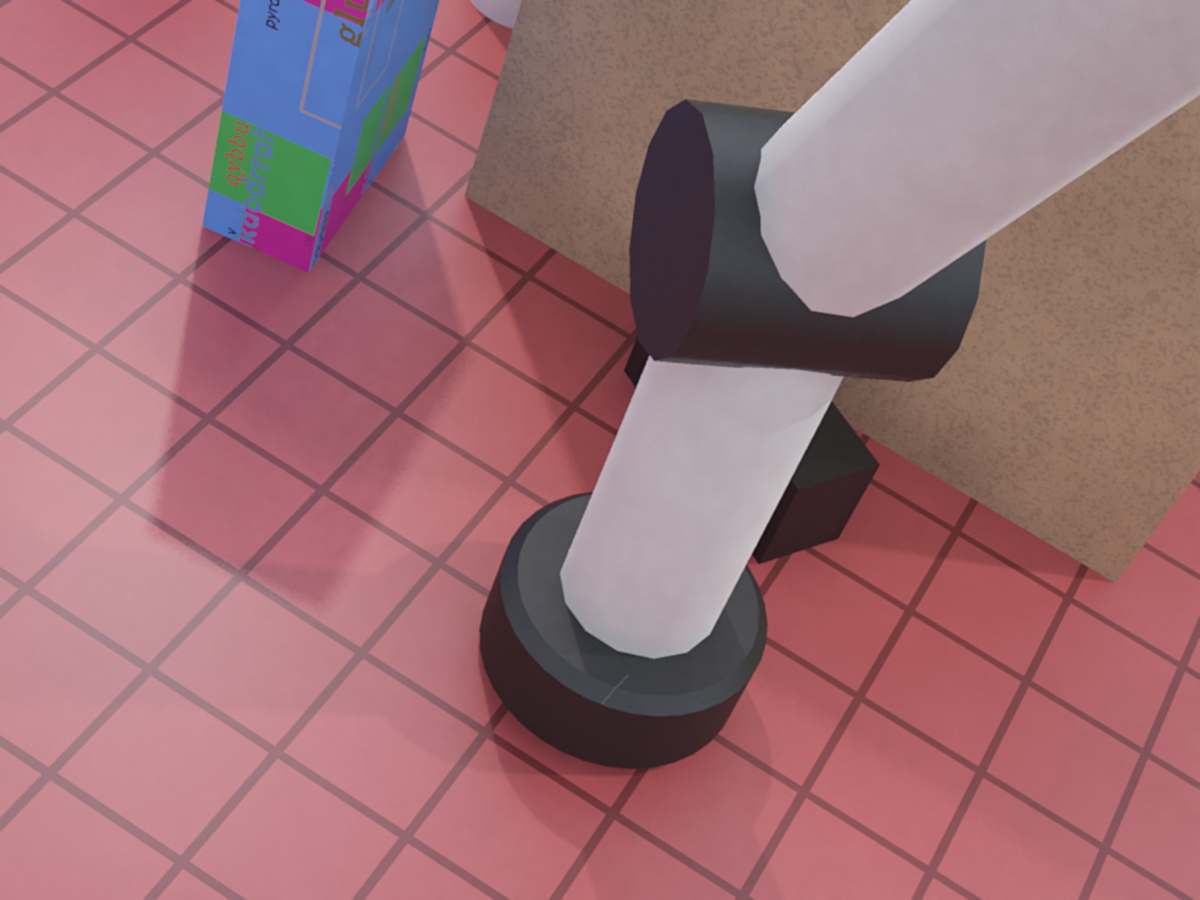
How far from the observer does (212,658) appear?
56.4 cm

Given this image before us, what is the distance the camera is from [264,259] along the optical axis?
26.40 inches

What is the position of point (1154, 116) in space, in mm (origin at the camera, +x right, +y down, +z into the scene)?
(95, -57, 350)

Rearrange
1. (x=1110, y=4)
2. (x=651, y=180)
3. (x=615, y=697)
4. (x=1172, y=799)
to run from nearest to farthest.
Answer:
(x=1110, y=4) → (x=651, y=180) → (x=615, y=697) → (x=1172, y=799)

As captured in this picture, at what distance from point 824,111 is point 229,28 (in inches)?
15.28

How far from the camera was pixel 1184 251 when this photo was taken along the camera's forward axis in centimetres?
59.4

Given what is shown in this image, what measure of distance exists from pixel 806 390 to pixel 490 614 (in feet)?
0.449

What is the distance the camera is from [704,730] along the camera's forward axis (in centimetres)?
57.1

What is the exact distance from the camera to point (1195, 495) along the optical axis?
717 millimetres

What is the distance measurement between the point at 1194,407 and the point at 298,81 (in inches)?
11.45

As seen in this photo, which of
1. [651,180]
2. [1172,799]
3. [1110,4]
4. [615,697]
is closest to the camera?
[1110,4]

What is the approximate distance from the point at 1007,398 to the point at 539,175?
175mm

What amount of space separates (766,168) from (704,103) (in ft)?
0.103

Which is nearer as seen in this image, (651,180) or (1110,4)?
(1110,4)

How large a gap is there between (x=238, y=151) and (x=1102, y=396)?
0.283 metres

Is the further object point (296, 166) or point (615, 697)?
point (296, 166)

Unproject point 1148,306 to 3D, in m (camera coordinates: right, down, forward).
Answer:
(0.164, -0.043, 0.610)

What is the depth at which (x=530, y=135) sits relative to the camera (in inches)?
27.05

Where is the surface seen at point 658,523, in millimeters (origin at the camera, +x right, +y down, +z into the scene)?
(15, 19, 521)

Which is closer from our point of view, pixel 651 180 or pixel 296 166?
pixel 651 180

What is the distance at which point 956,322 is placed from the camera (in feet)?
1.517

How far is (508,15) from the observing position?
2.574ft

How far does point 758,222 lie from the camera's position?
0.442 meters
